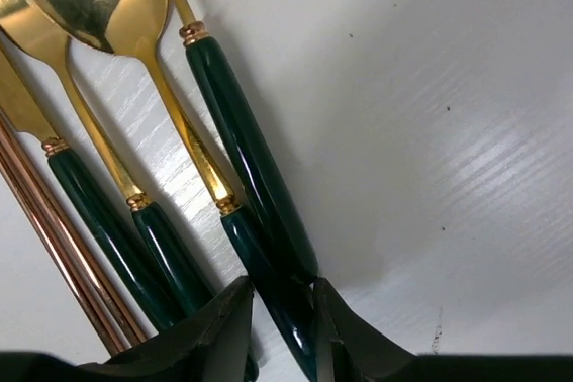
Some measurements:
the neighbour handle near (249, 148) along-axis distance ahead of gripper	0.7 in.
end effector lateral offset to the neighbour handle near (249, 148)	Left by 0.4 in.
the teal handle near (250, 250) depth from viewpoint	5.4 in.
